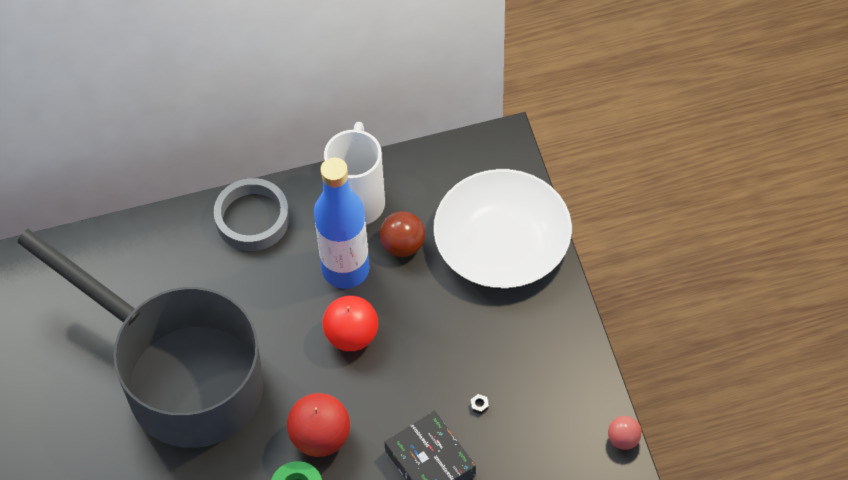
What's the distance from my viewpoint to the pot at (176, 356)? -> 2.46 metres
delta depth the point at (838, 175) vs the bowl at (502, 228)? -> 0.75 metres
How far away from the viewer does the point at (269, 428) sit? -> 2.41 metres
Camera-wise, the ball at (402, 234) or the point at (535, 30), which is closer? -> The ball at (402, 234)
